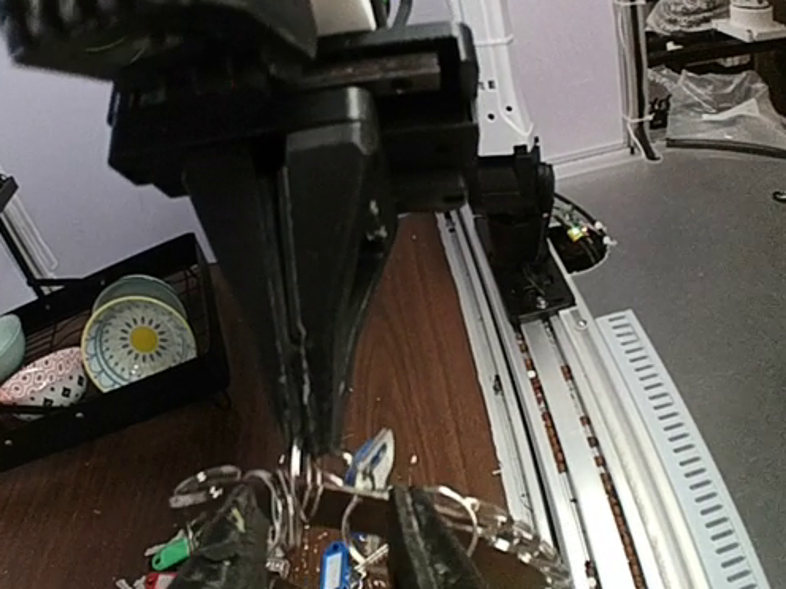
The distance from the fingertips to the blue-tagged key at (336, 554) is 0.31 m.
